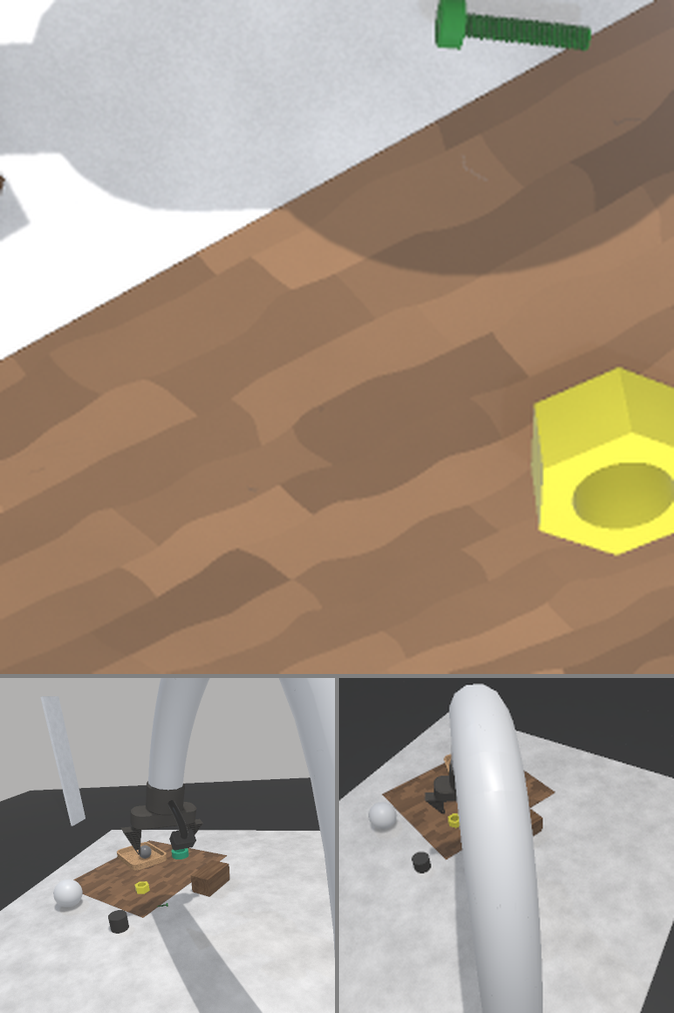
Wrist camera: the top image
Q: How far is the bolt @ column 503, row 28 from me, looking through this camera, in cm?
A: Close to 21.4 cm.
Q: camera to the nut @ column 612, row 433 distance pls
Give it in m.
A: Maybe 0.263 m.
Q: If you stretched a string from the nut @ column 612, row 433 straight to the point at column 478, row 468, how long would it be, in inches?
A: Somewhere around 1.5 in.
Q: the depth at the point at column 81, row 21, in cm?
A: Depth: 22.0 cm.
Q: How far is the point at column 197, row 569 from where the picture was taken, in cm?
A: Somewhere near 31.6 cm.
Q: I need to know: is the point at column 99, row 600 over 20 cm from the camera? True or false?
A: True
